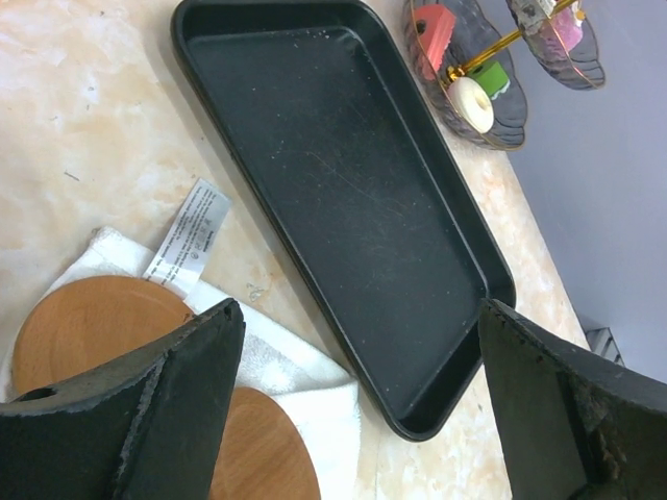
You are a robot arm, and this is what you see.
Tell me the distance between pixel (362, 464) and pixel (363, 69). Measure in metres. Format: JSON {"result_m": 0.348}
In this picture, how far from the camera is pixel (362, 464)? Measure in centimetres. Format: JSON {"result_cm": 30.3}
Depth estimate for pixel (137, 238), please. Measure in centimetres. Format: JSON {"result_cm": 25.2}
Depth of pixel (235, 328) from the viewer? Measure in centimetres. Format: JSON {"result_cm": 14.1}
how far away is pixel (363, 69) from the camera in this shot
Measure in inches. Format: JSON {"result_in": 17.2}
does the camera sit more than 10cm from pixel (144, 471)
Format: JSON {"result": false}
